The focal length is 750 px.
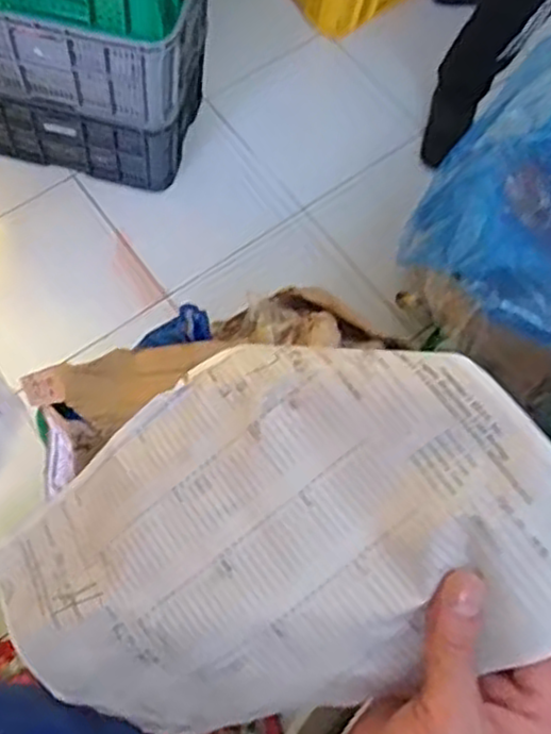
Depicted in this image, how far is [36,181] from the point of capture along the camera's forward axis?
1.570m

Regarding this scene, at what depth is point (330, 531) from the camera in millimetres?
387

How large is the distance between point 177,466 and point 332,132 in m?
1.541

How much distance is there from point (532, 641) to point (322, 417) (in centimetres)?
13.6

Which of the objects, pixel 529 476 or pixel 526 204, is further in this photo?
pixel 526 204

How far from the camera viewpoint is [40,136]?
1457mm

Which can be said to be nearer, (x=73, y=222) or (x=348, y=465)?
(x=348, y=465)

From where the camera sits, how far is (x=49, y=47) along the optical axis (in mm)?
1272

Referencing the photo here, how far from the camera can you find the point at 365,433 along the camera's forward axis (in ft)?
1.273

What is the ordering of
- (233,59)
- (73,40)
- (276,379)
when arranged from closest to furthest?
1. (276,379)
2. (73,40)
3. (233,59)

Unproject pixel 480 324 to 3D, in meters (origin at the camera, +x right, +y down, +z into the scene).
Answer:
(0.326, -0.072, 1.266)

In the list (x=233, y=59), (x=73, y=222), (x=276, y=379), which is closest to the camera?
(x=276, y=379)

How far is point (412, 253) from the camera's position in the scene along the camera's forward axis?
1.307 m

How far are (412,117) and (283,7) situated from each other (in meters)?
0.436

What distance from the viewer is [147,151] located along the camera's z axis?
1.504 meters

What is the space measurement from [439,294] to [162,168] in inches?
25.45

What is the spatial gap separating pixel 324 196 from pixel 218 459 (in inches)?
55.14

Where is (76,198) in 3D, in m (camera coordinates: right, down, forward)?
(-0.444, -0.377, 1.612)

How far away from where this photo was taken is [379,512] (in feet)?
1.259

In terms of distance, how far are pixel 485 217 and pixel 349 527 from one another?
0.987 meters

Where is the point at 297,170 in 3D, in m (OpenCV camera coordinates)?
(0.051, -0.474, 1.790)

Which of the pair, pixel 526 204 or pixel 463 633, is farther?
pixel 526 204

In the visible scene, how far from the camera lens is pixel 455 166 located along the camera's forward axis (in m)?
1.364
